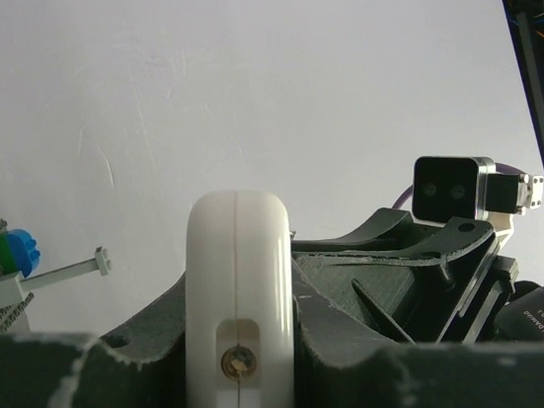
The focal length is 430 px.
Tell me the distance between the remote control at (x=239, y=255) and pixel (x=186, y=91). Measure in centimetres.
~66.3 centimetres

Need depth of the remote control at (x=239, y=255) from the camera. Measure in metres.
~0.065 metres

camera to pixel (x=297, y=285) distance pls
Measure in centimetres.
~11.6 centimetres

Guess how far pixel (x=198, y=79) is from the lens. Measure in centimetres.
~69.0 centimetres

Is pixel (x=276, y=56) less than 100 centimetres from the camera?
yes

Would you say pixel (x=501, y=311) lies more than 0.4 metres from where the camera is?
no

